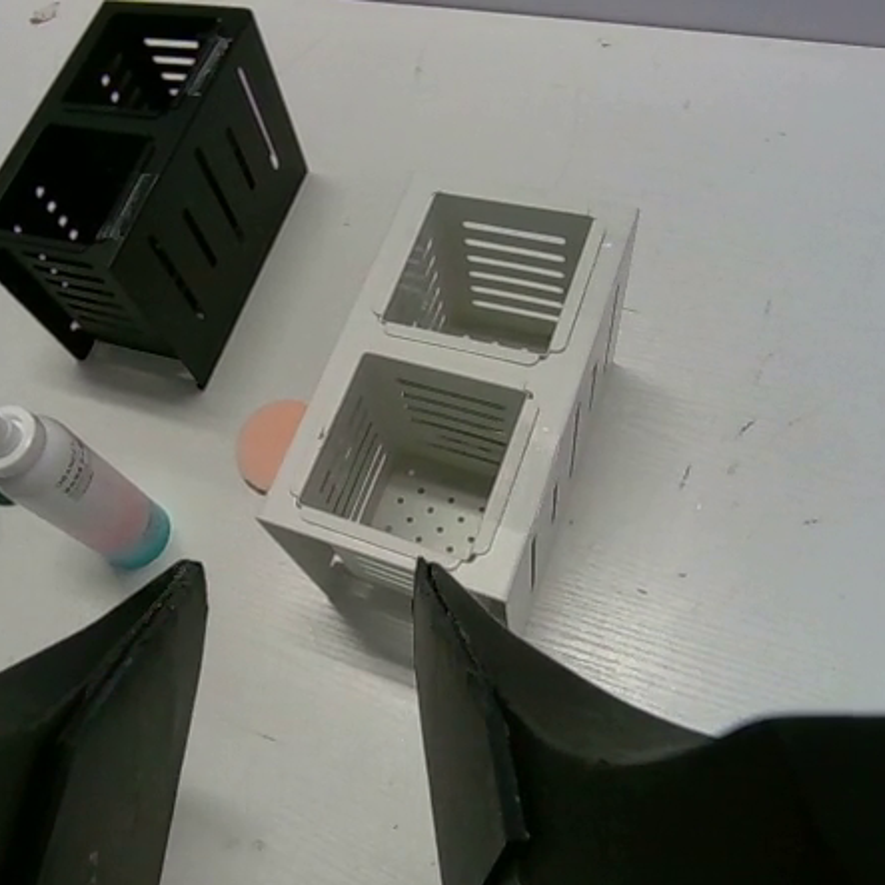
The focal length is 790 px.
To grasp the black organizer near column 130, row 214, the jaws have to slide left.
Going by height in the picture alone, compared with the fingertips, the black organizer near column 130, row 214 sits higher.
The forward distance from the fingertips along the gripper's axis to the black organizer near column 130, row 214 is 11.4 in.
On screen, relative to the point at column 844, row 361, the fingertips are lower.
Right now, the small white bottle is 10.0 in from the gripper tips.
